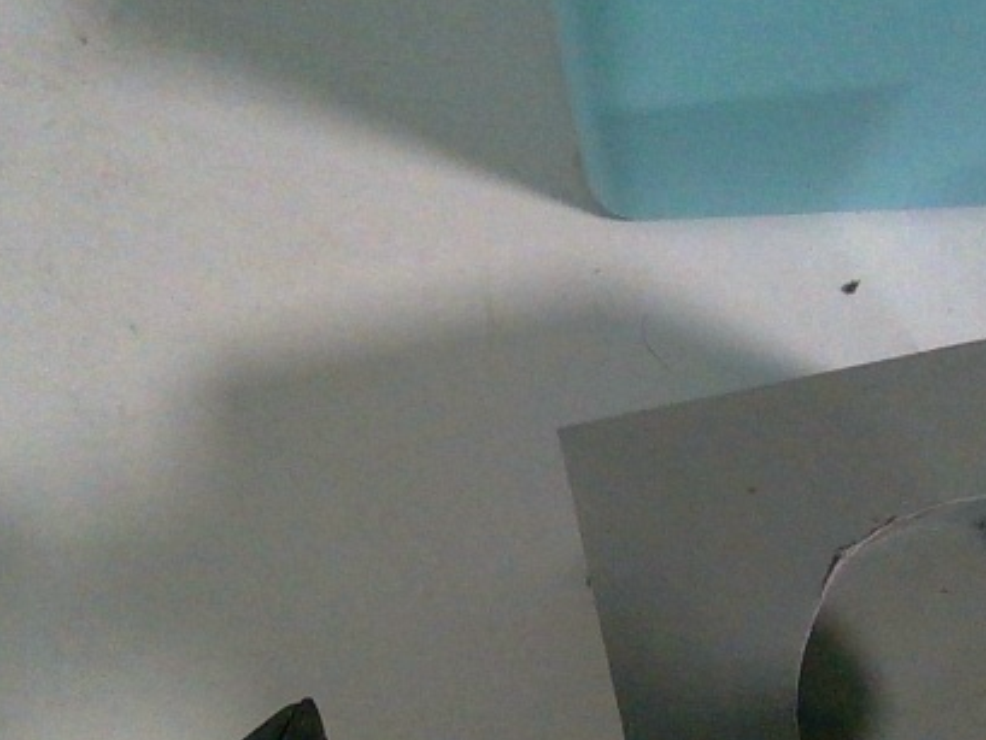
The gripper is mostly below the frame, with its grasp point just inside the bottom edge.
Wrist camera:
The lateral shift required before the jaws line up with the blue box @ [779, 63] is 18 millimeters right.
To bring the jaws onto the blue box vertically in the wrist view, the gripper should travel 55 millimeters up.
In this image, the depth of the blue box is roughly 153 millimeters.
